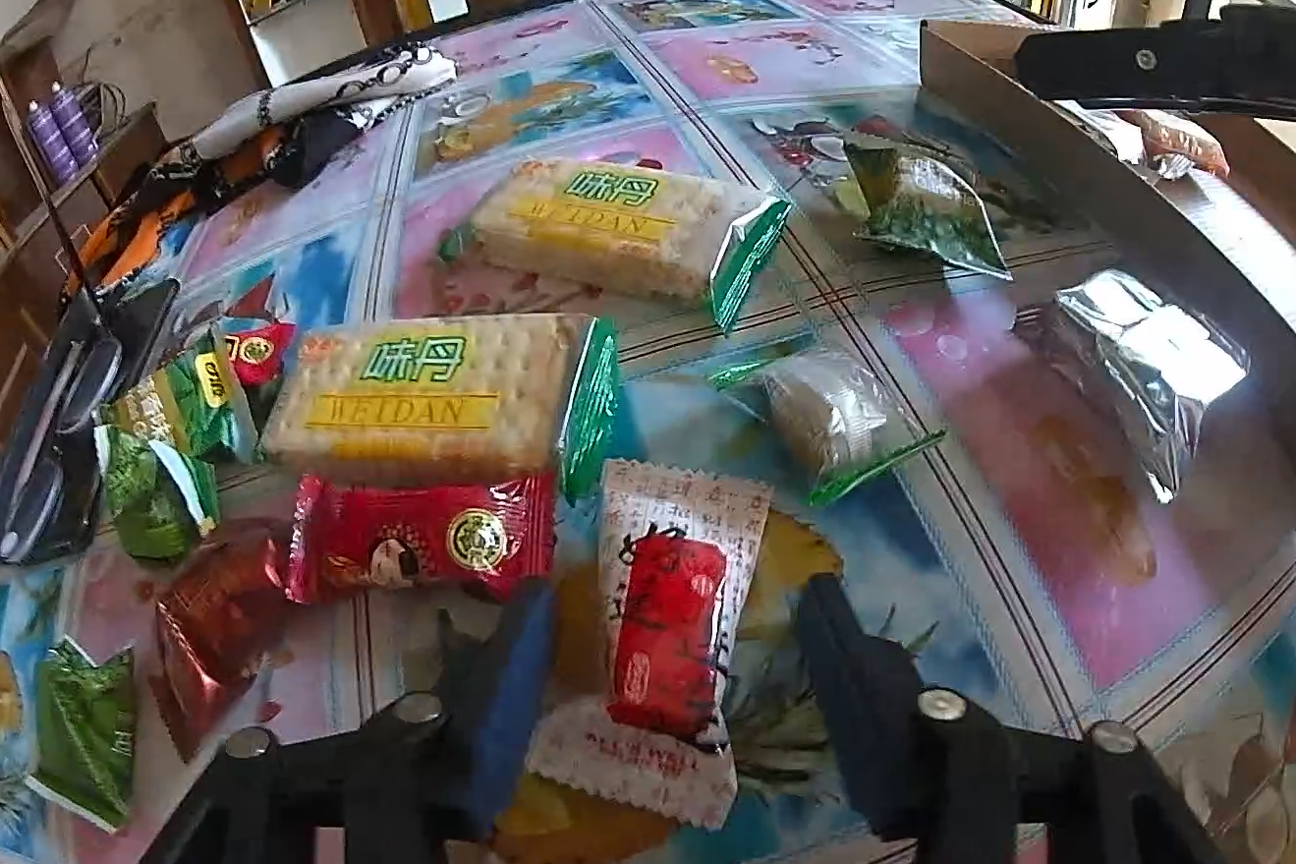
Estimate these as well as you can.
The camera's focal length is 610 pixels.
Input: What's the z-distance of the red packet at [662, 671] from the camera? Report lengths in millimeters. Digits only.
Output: 103
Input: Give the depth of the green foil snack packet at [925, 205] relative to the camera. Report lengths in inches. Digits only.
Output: 6.8
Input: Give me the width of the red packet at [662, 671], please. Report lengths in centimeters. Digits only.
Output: 1.8
